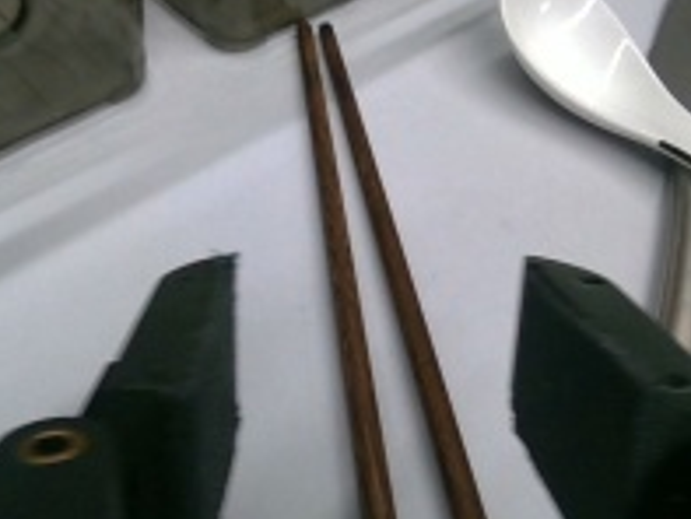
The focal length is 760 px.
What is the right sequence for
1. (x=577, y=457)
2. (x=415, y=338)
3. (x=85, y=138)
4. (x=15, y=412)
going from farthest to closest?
(x=85, y=138), (x=415, y=338), (x=15, y=412), (x=577, y=457)

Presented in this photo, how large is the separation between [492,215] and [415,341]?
0.05 meters

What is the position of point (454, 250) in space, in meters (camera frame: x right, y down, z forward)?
(0.026, -0.002, 0.186)

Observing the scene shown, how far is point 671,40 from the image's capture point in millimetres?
250

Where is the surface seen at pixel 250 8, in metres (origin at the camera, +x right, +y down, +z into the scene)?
(-0.027, -0.070, 0.211)

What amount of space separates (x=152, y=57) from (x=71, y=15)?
4.4cm

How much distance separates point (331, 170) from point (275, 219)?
2.1cm

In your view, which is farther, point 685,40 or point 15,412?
point 685,40

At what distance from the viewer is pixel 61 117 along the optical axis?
189mm

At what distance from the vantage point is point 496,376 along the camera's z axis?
0.17 metres

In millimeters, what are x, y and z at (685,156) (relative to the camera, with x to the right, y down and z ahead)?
(88, -27, 202)

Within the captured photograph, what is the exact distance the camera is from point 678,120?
0.21m

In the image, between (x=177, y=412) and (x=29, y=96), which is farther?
(x=29, y=96)

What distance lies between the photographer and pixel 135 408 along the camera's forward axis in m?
0.07

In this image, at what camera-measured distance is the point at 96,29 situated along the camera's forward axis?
0.18 metres

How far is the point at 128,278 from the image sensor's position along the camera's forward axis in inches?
6.59

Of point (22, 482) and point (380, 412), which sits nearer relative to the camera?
point (22, 482)

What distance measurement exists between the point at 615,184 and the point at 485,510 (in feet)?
0.34

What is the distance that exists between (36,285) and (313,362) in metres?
0.06

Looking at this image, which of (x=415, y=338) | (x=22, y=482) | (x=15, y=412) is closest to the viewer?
(x=22, y=482)

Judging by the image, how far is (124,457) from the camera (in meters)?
0.07

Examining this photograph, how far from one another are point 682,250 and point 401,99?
84 mm

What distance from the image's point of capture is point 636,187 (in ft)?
0.69
